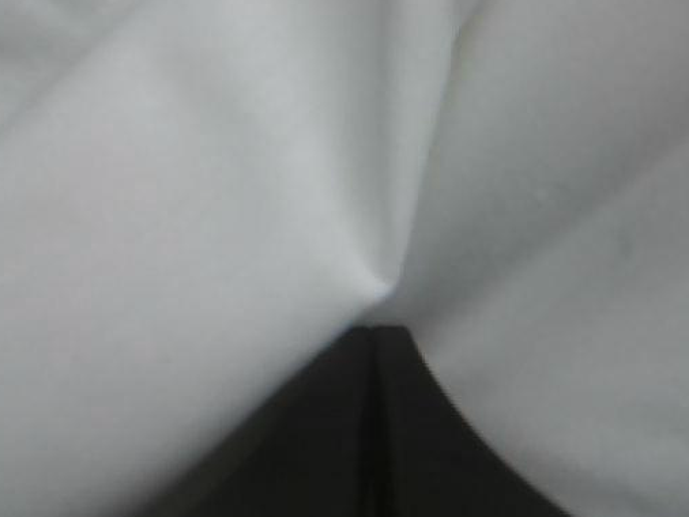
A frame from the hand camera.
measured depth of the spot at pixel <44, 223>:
11 centimetres.
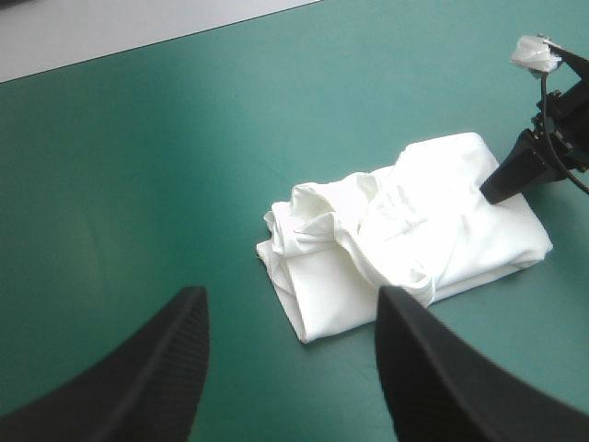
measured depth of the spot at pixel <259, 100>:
57 centimetres.
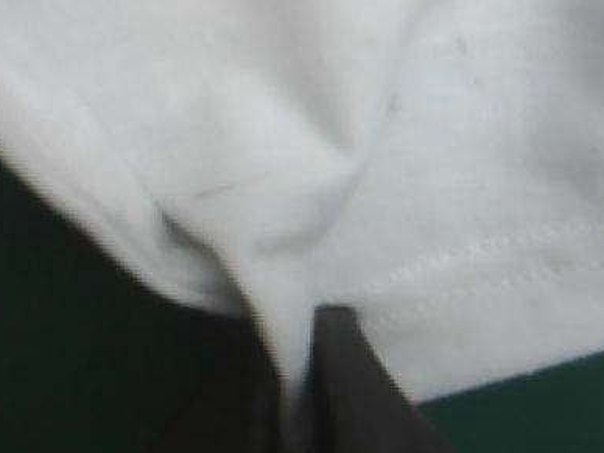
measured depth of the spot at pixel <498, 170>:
11 centimetres.
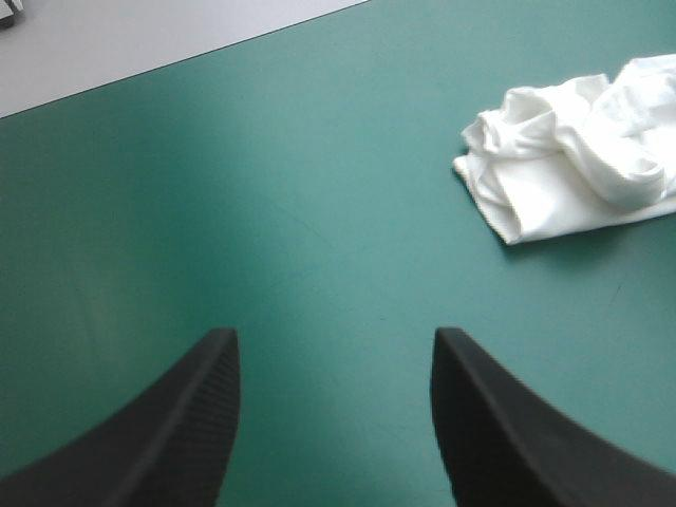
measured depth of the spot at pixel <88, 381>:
46 centimetres.
